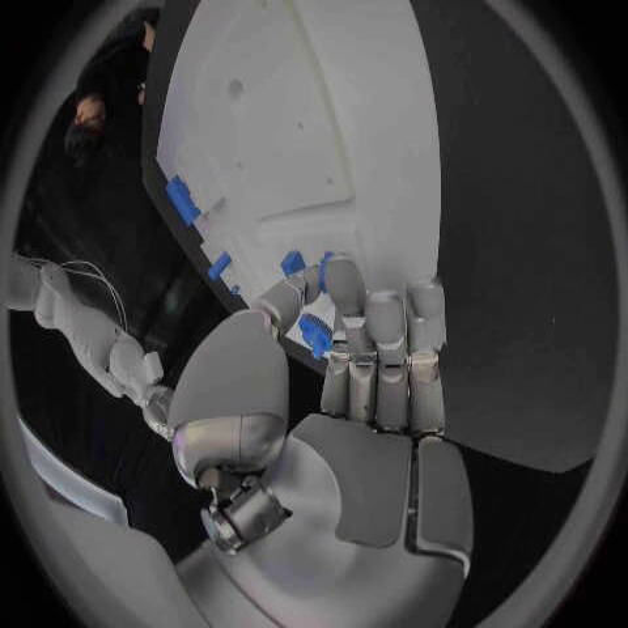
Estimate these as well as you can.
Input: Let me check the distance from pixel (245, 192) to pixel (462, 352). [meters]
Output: About 0.233 m
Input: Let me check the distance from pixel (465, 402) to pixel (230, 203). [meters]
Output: About 0.351 m
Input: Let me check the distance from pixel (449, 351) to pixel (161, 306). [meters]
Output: About 1.030 m
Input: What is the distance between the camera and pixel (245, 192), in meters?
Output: About 0.139 m
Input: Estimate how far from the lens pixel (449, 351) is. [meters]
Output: About 0.142 m
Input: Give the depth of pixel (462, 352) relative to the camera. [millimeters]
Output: About 131 mm
